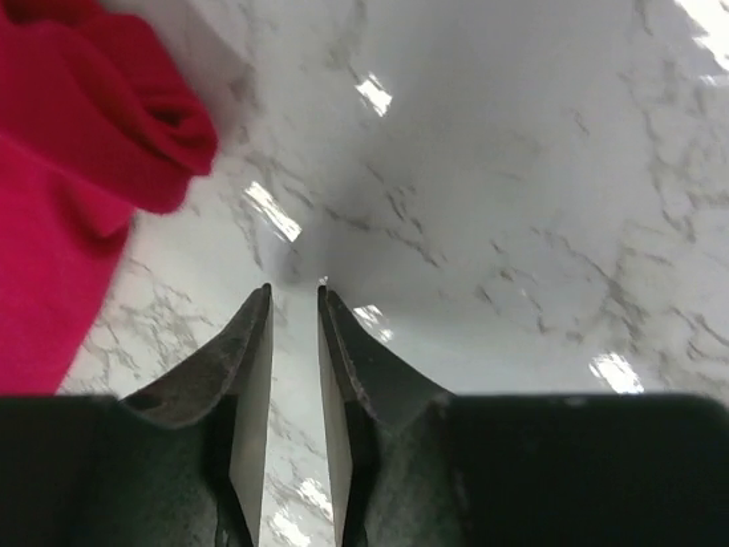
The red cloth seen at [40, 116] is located 3 inches from the end effector's fingertips.
